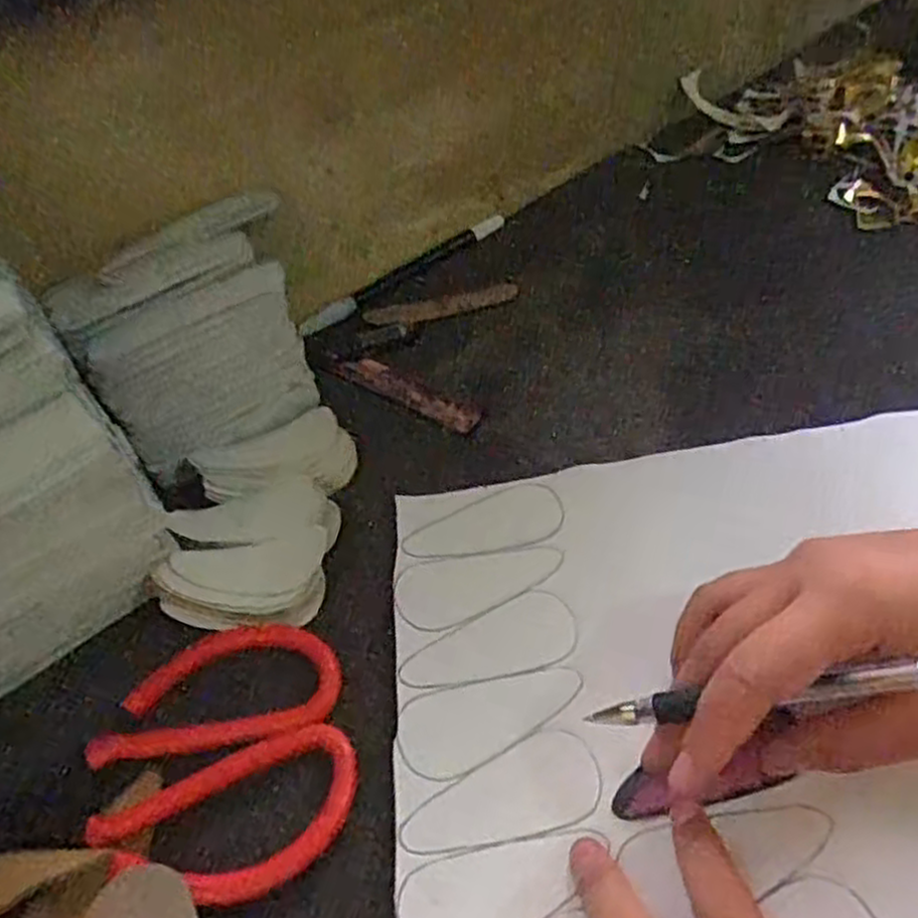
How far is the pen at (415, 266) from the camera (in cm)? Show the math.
Opposite edges: (300, 332), (505, 221)
Real size parallel to the image plane ≈ 13.9 cm
Size in pixels = √((505 − 300)² + (332 − 221)²) = 233 px
Focal length ≈ 760 px
Distance = focal length × real size ÷ size in pixels = 760 × 13.9 ÷ 233 = 45.3 cm
